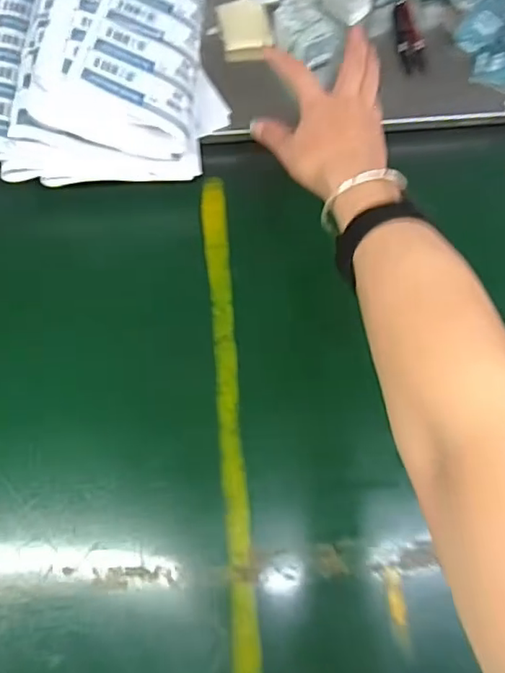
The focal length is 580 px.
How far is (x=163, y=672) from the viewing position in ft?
1.410

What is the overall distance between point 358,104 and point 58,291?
33.5 centimetres

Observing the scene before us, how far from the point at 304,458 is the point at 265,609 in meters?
0.147

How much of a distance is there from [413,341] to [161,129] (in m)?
0.304

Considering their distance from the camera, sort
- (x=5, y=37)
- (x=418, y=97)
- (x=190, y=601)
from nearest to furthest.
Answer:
(x=190, y=601), (x=5, y=37), (x=418, y=97)

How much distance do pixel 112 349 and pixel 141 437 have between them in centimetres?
9.4

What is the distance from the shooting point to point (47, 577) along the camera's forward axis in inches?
17.13

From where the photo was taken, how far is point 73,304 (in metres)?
0.577

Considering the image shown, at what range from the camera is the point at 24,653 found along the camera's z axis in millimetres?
425

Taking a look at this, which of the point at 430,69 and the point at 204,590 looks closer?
the point at 204,590

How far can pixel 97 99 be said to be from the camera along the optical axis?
45.5cm

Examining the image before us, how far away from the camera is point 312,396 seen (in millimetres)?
621

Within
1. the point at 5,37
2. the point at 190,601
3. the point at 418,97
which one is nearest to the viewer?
the point at 190,601

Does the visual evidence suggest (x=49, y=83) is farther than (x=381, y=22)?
No

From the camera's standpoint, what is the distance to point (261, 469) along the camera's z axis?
631 mm

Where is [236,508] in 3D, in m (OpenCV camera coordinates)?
(-0.014, 0.130, 0.452)

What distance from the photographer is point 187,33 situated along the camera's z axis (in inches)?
20.89

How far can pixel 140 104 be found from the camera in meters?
0.469

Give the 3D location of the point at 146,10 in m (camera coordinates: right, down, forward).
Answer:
(-0.101, -0.310, 0.520)

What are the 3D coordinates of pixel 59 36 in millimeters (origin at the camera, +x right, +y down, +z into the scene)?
(-164, -256, 462)

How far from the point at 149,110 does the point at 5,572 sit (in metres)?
0.383

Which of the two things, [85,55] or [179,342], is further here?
[179,342]

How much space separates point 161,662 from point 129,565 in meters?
0.068
